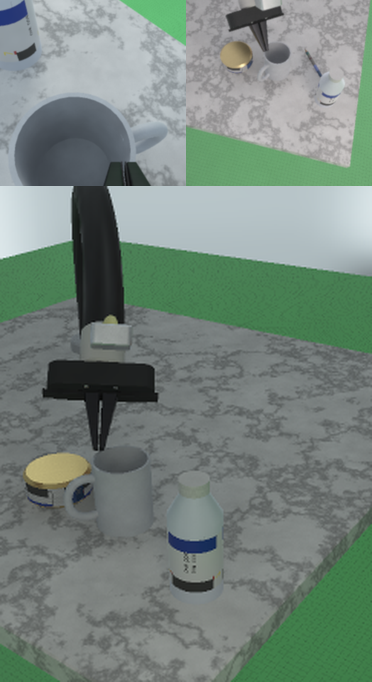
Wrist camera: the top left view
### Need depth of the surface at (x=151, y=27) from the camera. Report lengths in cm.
about 29 centimetres

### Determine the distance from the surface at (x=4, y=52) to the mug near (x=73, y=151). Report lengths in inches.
about 4 inches

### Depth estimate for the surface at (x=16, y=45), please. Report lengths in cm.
about 21 centimetres

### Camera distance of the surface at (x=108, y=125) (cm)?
about 15 centimetres

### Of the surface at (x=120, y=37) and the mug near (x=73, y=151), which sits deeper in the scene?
the surface at (x=120, y=37)

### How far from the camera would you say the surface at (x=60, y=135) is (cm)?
about 19 centimetres

